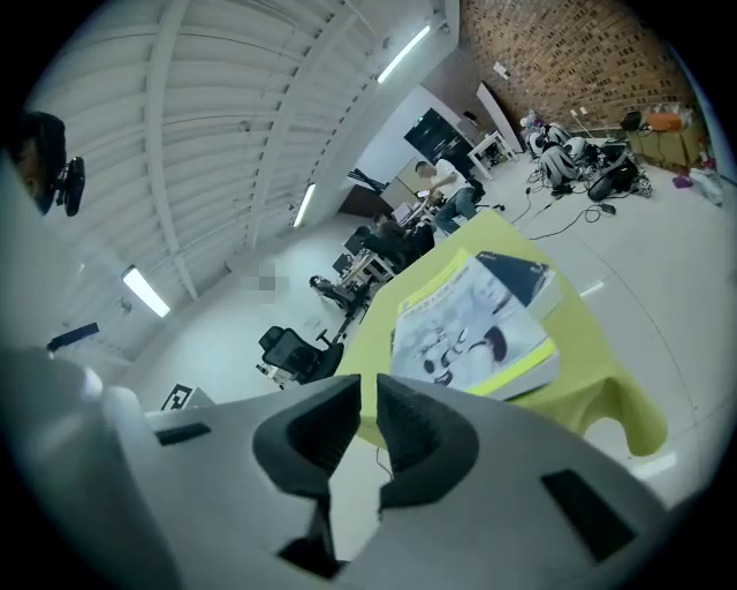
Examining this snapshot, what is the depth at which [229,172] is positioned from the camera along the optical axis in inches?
65.83

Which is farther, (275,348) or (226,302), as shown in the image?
(226,302)

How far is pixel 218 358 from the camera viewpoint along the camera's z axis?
2.404 m

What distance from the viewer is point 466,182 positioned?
5.687ft

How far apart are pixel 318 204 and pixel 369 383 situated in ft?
17.058

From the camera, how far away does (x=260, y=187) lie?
7.597ft

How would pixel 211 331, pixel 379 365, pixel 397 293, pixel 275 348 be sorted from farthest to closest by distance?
pixel 211 331 → pixel 275 348 → pixel 397 293 → pixel 379 365

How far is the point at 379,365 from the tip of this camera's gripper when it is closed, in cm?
30.3

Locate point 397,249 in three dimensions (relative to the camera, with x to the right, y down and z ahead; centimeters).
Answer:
(36.7, -55.8, 213.7)

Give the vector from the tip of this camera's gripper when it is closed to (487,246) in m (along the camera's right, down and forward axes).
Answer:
(0.297, -0.170, 0.264)

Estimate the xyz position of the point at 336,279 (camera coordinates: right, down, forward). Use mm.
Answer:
(-822, -374, 4451)

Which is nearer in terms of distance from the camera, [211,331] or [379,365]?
[379,365]

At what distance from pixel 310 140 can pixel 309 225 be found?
2.579 meters

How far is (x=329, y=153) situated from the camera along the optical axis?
10.231 ft

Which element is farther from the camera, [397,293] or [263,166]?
[263,166]

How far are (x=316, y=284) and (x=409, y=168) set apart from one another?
5138 mm

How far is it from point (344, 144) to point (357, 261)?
2.795 meters

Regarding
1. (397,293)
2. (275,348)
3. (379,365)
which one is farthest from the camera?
(275,348)

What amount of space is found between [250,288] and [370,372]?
3725 mm

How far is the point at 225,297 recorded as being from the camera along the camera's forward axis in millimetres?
2864

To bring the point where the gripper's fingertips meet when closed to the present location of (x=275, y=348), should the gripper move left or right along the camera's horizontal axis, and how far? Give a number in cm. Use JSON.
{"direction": "left", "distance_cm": 109.9}

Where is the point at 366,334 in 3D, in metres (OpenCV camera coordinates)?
(-0.006, 0.140, 0.588)

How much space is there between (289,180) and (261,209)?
89.7cm

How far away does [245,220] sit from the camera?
108.04 inches

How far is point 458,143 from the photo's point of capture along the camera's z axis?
18.185ft

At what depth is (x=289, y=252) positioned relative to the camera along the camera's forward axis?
4054 mm

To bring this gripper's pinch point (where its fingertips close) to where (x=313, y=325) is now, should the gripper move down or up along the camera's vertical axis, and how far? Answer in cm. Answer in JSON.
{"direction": "down", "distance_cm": 62.3}
